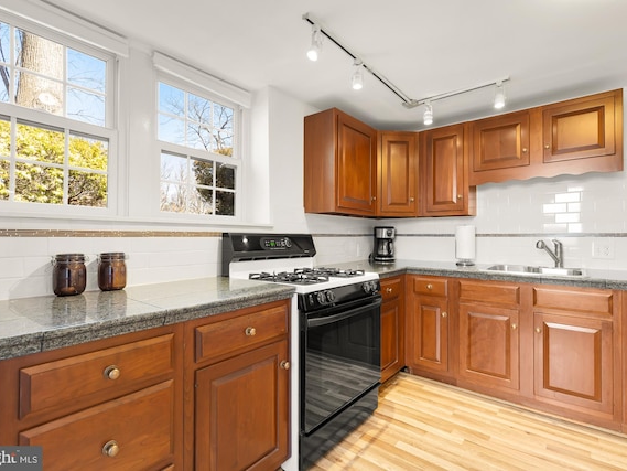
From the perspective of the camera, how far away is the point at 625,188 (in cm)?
242

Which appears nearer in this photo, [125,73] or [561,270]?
[125,73]

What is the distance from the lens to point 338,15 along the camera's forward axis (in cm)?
166

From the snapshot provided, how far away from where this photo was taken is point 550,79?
2.30 metres

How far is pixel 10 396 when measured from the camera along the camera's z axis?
0.89m

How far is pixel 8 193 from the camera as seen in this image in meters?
1.53

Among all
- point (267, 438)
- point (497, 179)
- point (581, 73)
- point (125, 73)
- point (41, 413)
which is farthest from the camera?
point (497, 179)

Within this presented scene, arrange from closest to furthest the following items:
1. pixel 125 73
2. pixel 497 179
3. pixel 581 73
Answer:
pixel 125 73 → pixel 581 73 → pixel 497 179

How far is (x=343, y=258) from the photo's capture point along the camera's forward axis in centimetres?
319

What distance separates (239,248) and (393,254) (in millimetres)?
1825

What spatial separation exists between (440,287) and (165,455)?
2.08m

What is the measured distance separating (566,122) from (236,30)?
2.32 metres

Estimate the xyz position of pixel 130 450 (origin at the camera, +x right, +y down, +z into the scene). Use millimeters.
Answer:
(-593, 698, 1114)

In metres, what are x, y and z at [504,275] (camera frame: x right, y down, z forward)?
(1.32, 0.27, 2.33)

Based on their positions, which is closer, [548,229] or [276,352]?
[276,352]

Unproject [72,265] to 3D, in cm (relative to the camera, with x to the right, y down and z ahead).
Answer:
(-104, 13, 148)

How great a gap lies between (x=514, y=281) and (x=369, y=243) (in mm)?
1511

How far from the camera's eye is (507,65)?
2110 millimetres

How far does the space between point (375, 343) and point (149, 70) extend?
2162mm

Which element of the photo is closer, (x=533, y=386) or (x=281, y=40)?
(x=281, y=40)

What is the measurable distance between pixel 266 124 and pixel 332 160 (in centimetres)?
56

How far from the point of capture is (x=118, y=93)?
1853mm

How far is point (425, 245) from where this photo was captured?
11.0 feet
